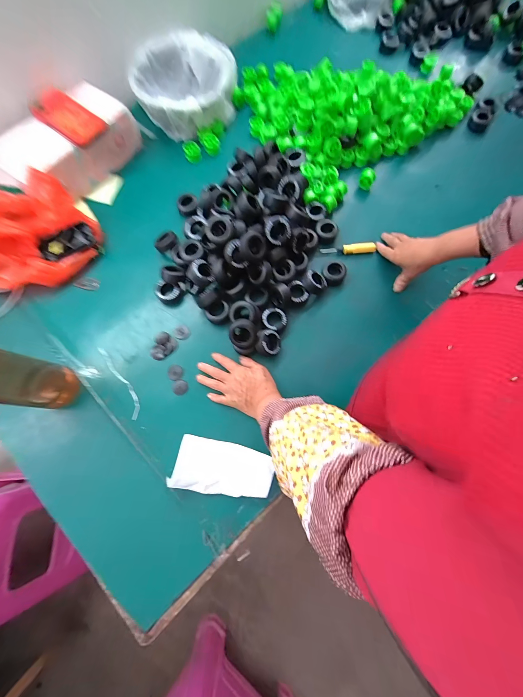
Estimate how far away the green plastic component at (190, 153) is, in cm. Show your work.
Edges: (193, 140), (193, 163)
True size across the line of sight ≈ 5.5 cm
Apparent size = 163 − 140 = 23 px
Focal length ≈ 260 px
Depth = focal length × true size ÷ apparent size = 260 × 5.5 ÷ 23 = 62.2 cm
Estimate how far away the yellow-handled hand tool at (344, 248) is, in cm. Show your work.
Edges: (319, 252), (376, 247)
True size across the line of sight ≈ 12.2 cm
Apparent size = √((376 − 319)² + (252 − 247)²) = 57 px
Depth = focal length × true size ÷ apparent size = 260 × 12.2 ÷ 57 = 55.6 cm
